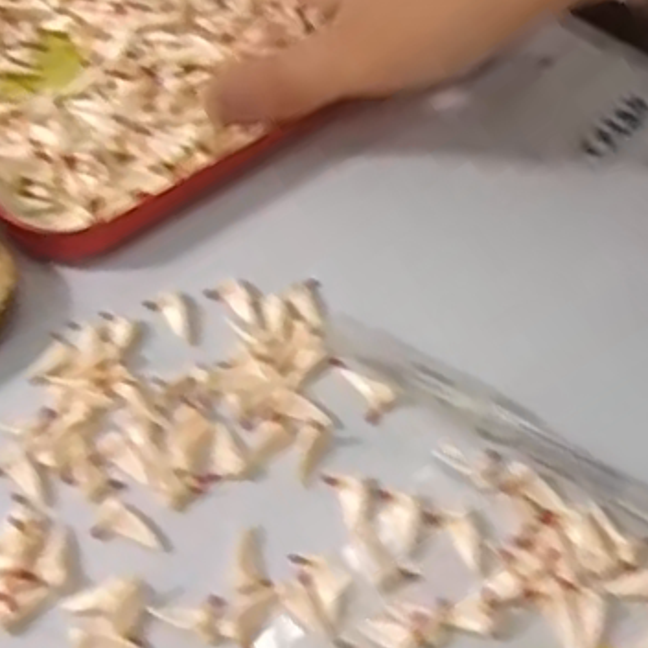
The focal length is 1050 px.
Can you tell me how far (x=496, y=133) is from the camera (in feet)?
1.111

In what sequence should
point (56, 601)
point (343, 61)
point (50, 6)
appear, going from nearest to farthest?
point (56, 601), point (343, 61), point (50, 6)

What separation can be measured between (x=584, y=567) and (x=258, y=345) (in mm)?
96

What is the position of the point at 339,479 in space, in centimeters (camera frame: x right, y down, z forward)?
(0.3, 3.8, 27.4)

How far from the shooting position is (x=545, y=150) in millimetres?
336

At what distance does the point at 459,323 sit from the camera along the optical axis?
1.037 feet

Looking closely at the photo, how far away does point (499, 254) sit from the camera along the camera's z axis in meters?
0.323

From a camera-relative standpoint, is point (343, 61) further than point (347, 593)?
Yes

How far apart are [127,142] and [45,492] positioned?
111 mm

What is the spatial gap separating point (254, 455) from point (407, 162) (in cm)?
11.0

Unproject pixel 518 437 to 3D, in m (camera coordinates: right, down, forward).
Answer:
(0.048, 0.028, 0.280)

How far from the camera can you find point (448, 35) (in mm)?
274

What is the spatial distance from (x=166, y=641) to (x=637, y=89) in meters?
0.226

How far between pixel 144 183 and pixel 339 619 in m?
0.136

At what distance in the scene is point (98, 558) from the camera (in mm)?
259

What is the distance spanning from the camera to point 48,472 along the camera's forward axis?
10.51 inches

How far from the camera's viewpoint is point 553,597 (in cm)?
26.4

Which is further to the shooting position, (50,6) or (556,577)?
(50,6)

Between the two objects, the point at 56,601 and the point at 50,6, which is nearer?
the point at 56,601

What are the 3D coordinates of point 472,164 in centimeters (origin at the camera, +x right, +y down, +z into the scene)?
(4.6, -5.0, 33.2)

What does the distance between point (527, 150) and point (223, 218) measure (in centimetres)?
9.8

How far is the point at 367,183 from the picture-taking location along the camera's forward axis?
0.329 meters

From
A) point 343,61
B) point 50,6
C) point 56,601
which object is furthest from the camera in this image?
point 50,6
